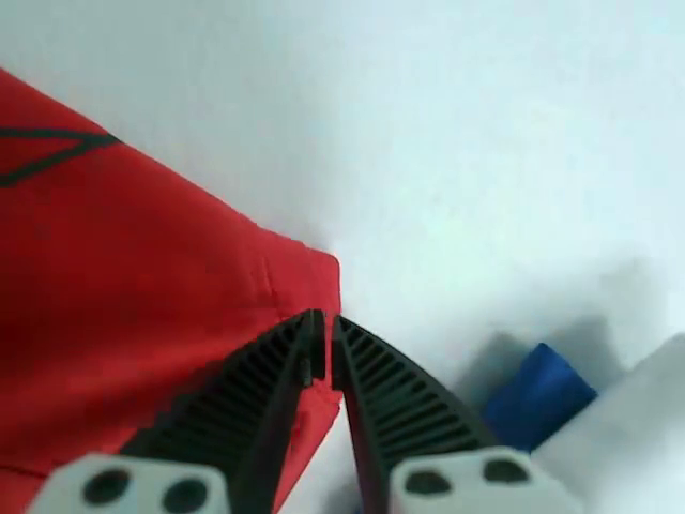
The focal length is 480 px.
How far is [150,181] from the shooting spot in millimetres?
138

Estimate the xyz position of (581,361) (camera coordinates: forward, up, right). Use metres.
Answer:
(0.175, -0.038, 0.083)

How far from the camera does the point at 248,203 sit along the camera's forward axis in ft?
0.477

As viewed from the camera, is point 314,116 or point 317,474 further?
point 317,474

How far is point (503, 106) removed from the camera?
152mm

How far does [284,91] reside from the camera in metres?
0.141

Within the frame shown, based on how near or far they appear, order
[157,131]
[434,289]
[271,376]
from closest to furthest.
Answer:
[271,376]
[157,131]
[434,289]

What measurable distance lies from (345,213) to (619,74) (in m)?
0.100

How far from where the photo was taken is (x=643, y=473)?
0.421 ft

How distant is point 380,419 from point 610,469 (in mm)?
77

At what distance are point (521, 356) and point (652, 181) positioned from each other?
0.075 metres

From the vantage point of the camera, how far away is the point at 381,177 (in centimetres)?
15.0

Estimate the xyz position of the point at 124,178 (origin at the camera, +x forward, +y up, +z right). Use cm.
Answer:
(13.6, 2.2, -6.4)

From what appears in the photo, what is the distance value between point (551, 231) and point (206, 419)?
125 millimetres

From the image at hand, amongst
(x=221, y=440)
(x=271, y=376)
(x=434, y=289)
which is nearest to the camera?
(x=221, y=440)

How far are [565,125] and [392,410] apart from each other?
0.114m

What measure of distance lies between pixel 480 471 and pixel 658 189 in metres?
0.138

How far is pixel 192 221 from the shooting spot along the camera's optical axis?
14.1 cm

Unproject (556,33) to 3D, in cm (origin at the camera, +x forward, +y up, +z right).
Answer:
(15.0, 6.9, 6.3)

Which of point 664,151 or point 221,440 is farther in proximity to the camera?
point 664,151

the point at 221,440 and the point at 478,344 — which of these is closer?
the point at 221,440

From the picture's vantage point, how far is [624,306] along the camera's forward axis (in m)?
0.174

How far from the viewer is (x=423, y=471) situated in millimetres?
76
